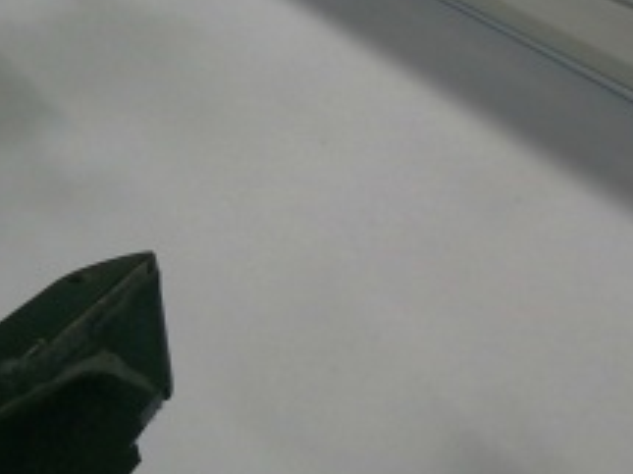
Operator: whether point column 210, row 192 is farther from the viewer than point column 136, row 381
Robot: Yes.
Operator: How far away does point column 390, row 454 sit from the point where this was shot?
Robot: 16.3 centimeters.
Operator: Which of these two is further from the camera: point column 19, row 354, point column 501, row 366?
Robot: Point column 501, row 366.
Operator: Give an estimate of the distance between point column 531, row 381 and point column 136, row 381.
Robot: 11.8 centimeters.
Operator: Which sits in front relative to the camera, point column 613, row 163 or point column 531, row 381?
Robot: Point column 531, row 381.
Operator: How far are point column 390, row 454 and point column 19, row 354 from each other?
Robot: 11.4 centimeters.
